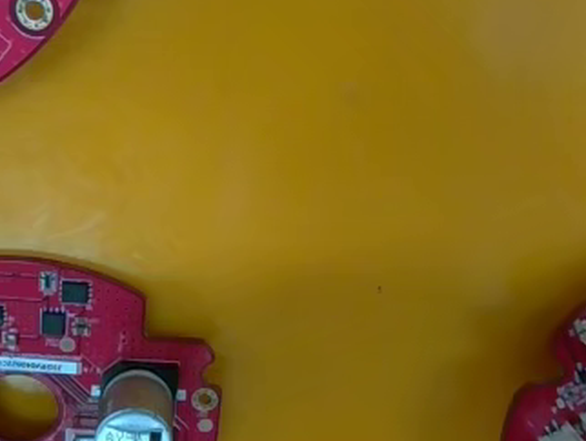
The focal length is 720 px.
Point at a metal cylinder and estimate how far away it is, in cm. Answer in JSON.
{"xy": [137, 414], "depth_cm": 14.5}
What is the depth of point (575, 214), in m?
0.151
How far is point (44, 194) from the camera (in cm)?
14.4
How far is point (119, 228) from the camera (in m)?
0.148
